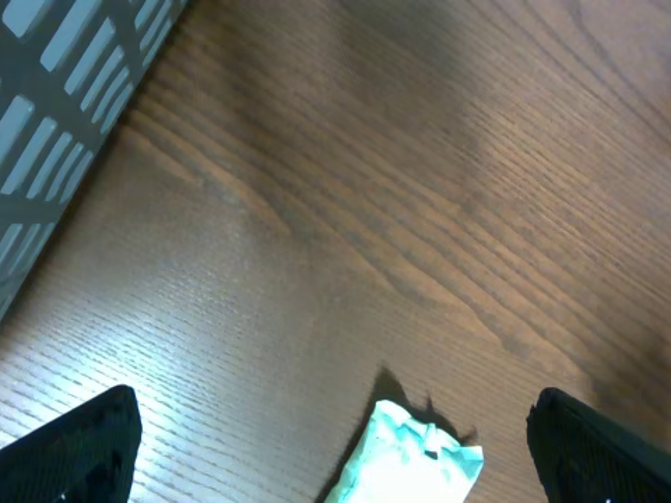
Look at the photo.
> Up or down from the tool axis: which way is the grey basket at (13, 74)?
Up
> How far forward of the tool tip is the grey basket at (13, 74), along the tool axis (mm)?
Around 43 millimeters
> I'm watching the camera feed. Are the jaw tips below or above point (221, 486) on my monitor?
Above
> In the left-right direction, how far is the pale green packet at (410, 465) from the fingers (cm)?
4.7 centimeters to the right
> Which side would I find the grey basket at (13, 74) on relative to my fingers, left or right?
Left
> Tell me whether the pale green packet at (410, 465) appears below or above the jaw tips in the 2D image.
Below
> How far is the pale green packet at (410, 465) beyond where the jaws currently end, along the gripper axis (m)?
Around 0.113 meters
